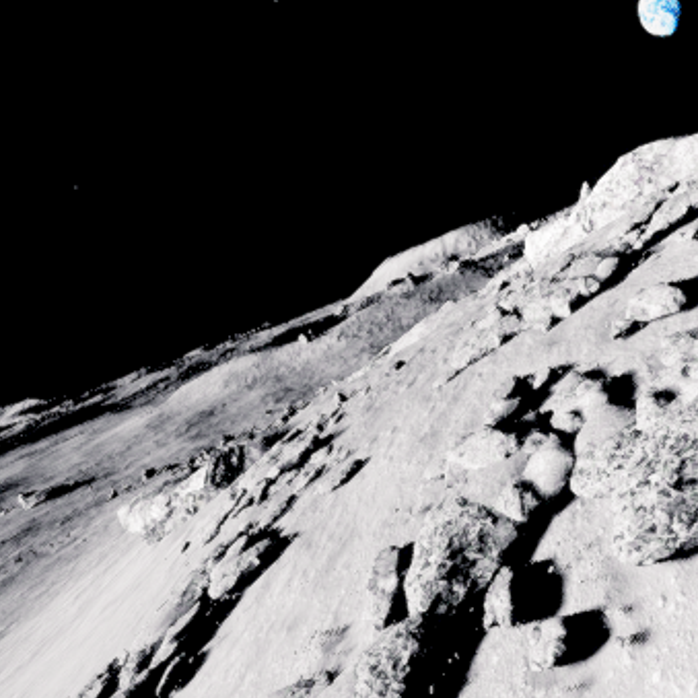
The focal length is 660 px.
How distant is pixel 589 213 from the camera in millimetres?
22631

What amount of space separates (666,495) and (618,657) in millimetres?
1506

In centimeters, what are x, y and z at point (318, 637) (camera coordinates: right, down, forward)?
(-34, 414, 1007)

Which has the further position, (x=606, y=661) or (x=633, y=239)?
(x=633, y=239)

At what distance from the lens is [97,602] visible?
32.5m

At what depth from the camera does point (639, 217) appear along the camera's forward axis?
49.3 feet

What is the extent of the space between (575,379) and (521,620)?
3927 millimetres

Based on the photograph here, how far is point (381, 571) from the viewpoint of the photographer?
916cm

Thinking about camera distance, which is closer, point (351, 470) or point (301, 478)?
point (351, 470)

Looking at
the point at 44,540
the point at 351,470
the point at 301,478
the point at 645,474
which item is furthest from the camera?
the point at 44,540

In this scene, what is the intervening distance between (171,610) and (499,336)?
30.1 ft

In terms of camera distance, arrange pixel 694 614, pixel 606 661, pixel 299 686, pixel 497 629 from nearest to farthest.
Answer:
pixel 694 614
pixel 606 661
pixel 497 629
pixel 299 686

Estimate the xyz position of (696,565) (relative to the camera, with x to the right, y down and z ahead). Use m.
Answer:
(3.23, 2.01, 5.78)

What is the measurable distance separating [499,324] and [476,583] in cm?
823

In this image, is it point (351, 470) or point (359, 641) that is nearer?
point (359, 641)

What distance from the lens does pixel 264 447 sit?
32.5 m

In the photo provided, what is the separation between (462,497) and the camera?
9055mm

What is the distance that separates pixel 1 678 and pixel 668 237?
33.0 meters

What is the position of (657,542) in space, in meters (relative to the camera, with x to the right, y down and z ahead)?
(2.90, 1.81, 5.88)

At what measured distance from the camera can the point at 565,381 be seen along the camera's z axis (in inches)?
392

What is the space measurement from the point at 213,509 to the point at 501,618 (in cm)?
2329

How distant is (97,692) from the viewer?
1437 cm

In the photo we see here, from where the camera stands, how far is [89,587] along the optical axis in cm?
3880
